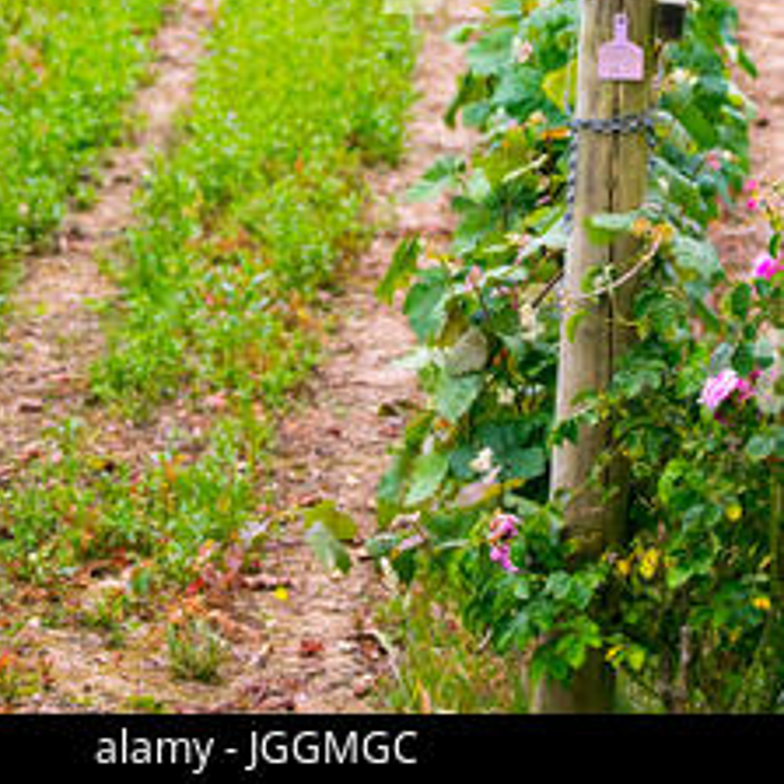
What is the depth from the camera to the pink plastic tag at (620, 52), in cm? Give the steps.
Edges: (620, 14), (620, 82)
Actual size across the line of sight ~ 11.7 cm
Size in the image = 82 - 14 = 68 px
Focal length ~ 4590 px
Distance from the camera = focal length * actual size / size in the image = 4590 * 11.7 / 68 = 789.8 cm
